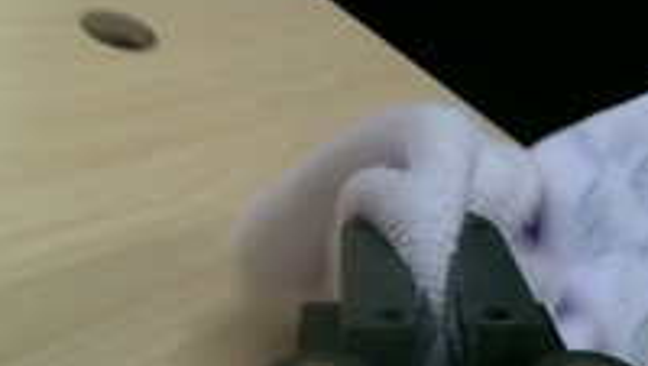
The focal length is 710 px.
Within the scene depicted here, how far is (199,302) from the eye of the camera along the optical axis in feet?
1.033

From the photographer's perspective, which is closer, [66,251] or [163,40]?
[66,251]

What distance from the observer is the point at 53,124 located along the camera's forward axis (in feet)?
1.222

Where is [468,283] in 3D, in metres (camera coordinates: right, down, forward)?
(0.018, 0.012, 0.086)

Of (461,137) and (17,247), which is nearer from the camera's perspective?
(461,137)

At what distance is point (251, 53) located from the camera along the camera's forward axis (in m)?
0.521

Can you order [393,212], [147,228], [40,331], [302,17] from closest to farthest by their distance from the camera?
[393,212] < [40,331] < [147,228] < [302,17]

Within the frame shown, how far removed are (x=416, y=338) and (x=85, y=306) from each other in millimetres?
240

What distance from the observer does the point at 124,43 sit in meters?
0.464

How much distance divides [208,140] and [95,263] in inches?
4.98

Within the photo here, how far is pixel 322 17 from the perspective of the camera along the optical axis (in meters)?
0.626

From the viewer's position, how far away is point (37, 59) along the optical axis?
410mm

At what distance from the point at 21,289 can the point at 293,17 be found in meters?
0.380

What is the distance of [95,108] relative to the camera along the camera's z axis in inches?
15.60

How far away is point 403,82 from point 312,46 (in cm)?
8.2

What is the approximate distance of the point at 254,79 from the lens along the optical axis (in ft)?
1.621

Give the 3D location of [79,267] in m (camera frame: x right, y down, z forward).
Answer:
(-0.105, 0.037, 0.305)

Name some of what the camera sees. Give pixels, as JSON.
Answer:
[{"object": "white towel", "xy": [601, 205]}]
